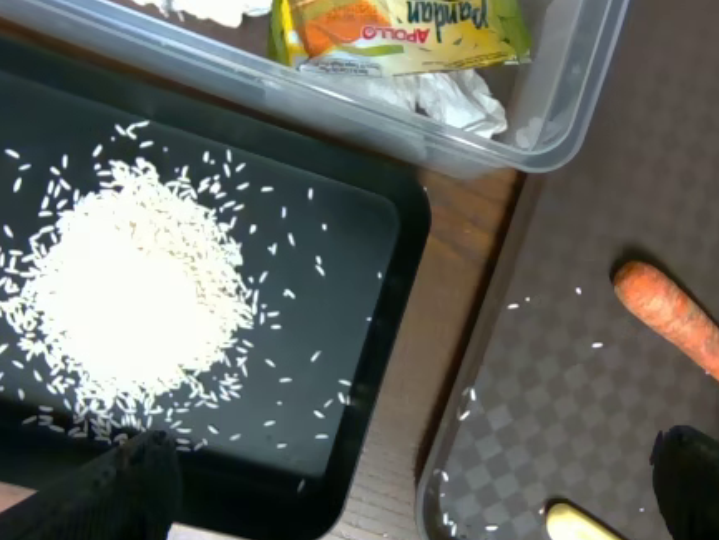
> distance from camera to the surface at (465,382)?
It's about 11.7 in away.
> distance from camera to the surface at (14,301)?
It's about 11.3 in away.
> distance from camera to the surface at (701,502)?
It's about 2.8 in away.
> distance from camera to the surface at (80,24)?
It's about 9.2 in away.
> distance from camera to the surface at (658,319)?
It's about 11.4 in away.
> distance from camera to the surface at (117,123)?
It's about 11.4 in away.
